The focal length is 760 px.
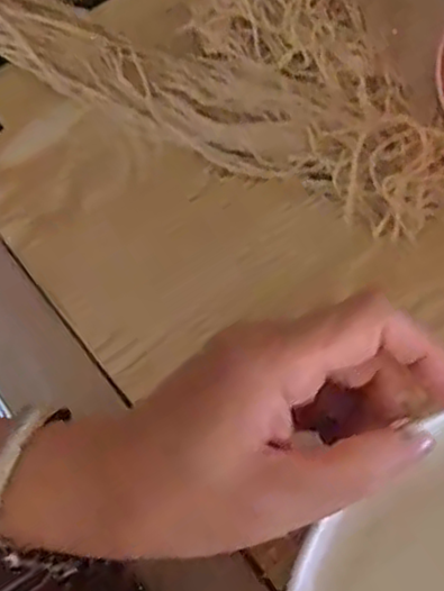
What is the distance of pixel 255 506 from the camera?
24.3 centimetres

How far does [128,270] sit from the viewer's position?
466 mm

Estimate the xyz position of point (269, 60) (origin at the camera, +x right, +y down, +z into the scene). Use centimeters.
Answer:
(2.9, -13.8, 45.3)

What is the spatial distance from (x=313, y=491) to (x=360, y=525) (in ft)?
0.351

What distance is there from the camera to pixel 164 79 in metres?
0.476

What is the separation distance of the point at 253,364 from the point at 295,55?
262 mm

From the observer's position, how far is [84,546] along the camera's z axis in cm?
26.0

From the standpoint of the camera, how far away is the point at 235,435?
0.802 feet

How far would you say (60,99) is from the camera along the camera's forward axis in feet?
1.636

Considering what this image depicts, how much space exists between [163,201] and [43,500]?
0.773 ft

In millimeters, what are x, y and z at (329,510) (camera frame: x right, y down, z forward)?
(36, 70, 244)

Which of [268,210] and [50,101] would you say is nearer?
[268,210]

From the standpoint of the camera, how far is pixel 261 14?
1.509 feet

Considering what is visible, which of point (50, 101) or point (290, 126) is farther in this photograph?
point (50, 101)

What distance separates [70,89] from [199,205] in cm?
11.5

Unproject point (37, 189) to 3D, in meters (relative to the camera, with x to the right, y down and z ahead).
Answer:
(-0.108, -0.064, 0.485)

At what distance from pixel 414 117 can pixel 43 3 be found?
0.251 meters

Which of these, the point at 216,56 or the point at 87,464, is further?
the point at 216,56

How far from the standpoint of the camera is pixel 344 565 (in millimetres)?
332

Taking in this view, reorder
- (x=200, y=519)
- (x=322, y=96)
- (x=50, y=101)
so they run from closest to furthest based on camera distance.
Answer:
(x=200, y=519)
(x=322, y=96)
(x=50, y=101)

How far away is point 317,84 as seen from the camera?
1.454 ft

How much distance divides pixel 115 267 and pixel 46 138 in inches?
3.70

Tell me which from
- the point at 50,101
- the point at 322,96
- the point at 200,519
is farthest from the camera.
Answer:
the point at 50,101
